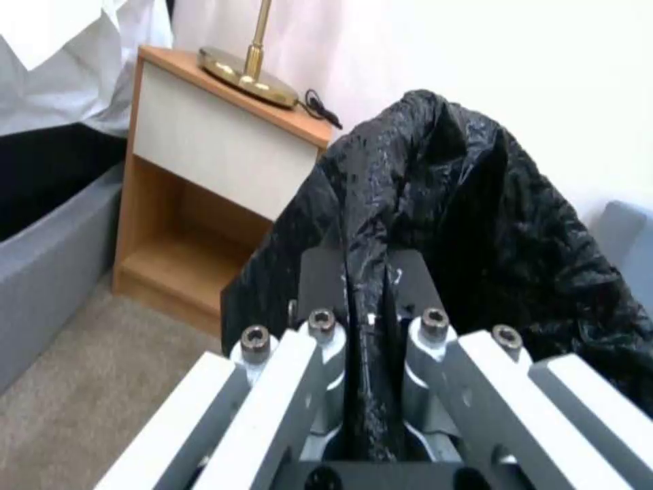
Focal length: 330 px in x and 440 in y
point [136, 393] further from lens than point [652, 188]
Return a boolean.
False
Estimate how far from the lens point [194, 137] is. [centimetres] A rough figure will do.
It's roughly 67 cm from the lens.
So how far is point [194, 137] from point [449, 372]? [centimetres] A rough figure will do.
About 68 cm.
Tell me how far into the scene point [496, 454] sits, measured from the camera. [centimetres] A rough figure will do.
Around 7 cm.
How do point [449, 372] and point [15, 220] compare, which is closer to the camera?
Point [449, 372] sits closer.
